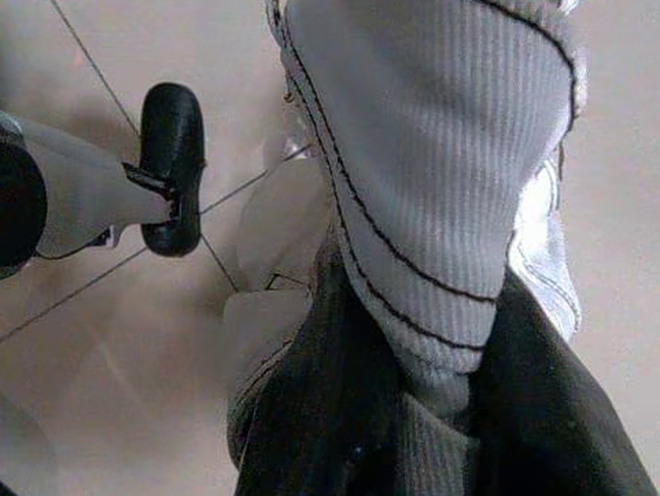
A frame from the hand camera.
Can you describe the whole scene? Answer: The view looks down on a light tiled floor with thin dark lines between the tiles. A white ribbed fabric item with dark stitching hangs in the gripper's dark jaws. On the left, a pale leg with a black part that looks like a caster wheel rests on the floor.
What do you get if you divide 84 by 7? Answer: 12
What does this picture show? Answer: A dark gripper holds a white ribbed cloth with black stitching above a pale tiled floor.
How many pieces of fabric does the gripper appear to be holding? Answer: Just one
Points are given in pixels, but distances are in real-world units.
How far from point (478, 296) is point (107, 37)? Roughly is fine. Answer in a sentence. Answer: distance from point (107, 37) to point (478, 296) is roughly 0.67 m
